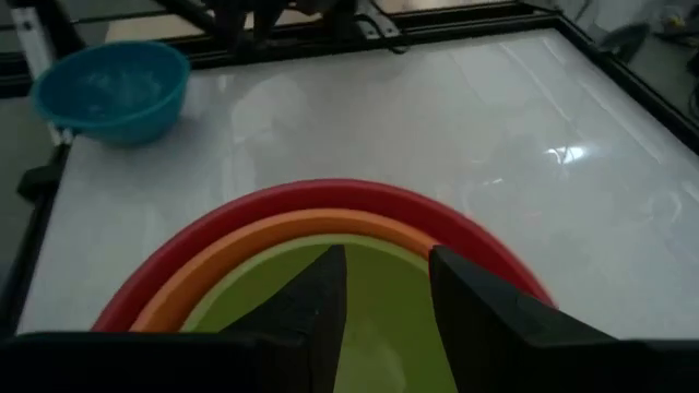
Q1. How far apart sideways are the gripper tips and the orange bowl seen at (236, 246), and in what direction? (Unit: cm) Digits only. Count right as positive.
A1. -8.6

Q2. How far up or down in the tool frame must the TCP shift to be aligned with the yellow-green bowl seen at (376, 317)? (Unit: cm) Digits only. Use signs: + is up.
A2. -11.4

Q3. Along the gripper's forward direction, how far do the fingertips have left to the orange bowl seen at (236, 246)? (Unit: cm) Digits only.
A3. 10.9

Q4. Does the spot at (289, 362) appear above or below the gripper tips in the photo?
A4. below

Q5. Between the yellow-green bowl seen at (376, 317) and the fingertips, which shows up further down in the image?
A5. the yellow-green bowl seen at (376, 317)

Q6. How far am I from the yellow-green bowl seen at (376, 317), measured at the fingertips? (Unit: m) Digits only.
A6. 0.160

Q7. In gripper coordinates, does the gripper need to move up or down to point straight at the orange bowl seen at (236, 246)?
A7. down

